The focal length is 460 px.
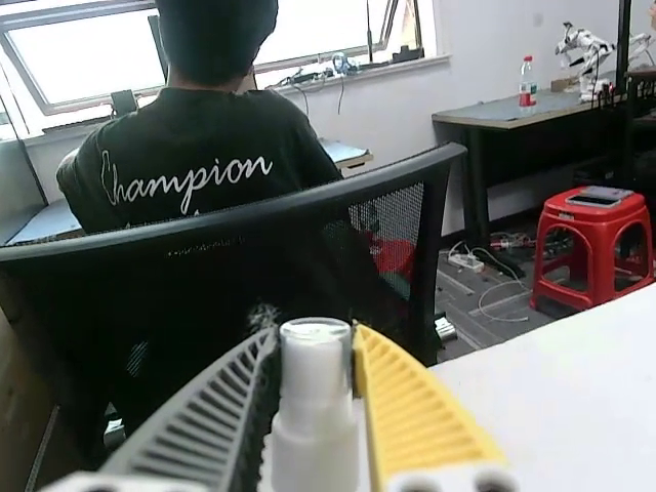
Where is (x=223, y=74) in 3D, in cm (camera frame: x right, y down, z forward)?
(-13.1, -22.8, 63.9)

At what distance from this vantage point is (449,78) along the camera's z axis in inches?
79.39

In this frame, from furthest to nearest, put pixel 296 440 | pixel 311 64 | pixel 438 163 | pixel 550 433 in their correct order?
pixel 311 64
pixel 438 163
pixel 550 433
pixel 296 440

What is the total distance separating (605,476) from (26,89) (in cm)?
191.5

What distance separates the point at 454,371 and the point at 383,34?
1.898m

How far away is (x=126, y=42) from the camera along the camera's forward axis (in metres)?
1.689

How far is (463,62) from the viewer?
79.21 inches

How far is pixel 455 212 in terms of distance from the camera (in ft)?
7.028

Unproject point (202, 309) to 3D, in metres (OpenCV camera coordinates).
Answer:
(-0.129, 0.075, 0.510)

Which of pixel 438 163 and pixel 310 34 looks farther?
pixel 310 34

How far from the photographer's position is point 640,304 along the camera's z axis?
0.431 m

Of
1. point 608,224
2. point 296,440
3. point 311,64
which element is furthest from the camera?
point 311,64

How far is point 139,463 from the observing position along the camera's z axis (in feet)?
0.261

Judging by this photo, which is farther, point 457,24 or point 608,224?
point 457,24

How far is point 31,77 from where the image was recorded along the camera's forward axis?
1.622 m

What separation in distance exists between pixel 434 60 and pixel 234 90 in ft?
5.009

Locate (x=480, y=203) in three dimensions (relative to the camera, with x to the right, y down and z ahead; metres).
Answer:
(0.688, -0.160, 2.001)

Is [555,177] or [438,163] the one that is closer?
[438,163]

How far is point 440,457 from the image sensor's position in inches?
3.24

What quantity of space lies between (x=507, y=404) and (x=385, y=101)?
176.8cm

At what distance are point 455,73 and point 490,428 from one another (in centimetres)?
194.8

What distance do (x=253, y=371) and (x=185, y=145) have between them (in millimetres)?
540

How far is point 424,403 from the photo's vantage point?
0.097m
